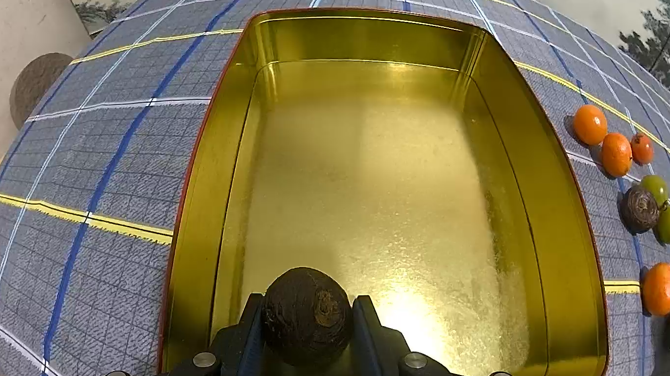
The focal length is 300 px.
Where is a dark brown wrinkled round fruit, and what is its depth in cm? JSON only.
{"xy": [307, 318], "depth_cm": 10.1}
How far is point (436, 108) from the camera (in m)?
0.185
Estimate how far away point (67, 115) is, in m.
0.225
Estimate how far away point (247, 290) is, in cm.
14.1
